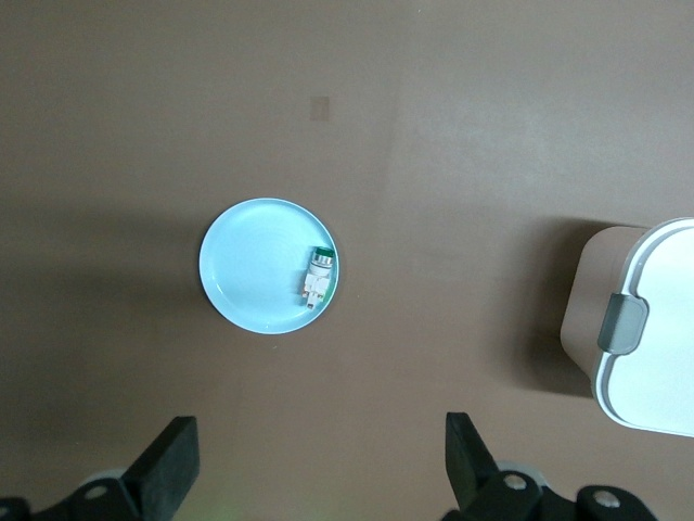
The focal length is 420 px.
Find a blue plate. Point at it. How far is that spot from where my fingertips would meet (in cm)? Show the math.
Where the fingertips would meet: at (324, 424), depth ≈ 16.4 cm
Blue plate: at (258, 244), depth ≈ 56.8 cm
Forward = object depth - fingertip depth = 56.8 - 16.4 = 40.4 cm
Right of the fingertips ≈ -11.4 cm
Down from the fingertips ≈ -9.0 cm
Total distance = sqrt(forward^2 + right^2 + down^2) = sqrt(40.4^2 + (-11.4)^2 + (-9.0)^2) = 42.9 cm
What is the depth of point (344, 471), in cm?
64.4
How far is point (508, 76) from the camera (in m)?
0.532
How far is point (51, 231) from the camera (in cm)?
56.1
